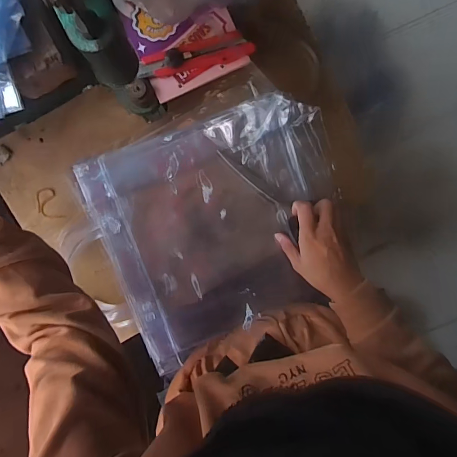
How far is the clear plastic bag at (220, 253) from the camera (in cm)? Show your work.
Endpoints: (106, 251), (330, 162)
Actual span ~ 32.8 cm
Apparent span = sqrt((330 - 106)**2 + (251 - 162)**2) = 241 px
Focal length ~ 360 px
Depth = focal length * actual span / apparent span = 360 * 32.8 / 241 = 49.0 cm
